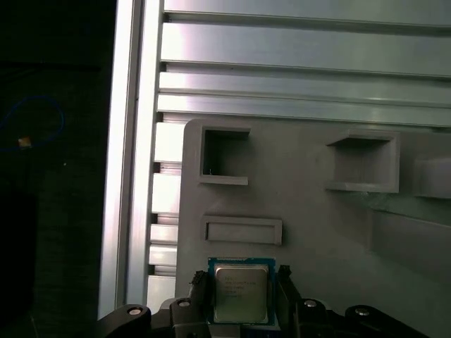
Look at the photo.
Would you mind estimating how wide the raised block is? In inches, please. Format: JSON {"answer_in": 0.7}
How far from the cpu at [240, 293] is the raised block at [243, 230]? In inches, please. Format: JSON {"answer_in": 2.6}
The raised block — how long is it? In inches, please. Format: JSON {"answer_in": 2.2}
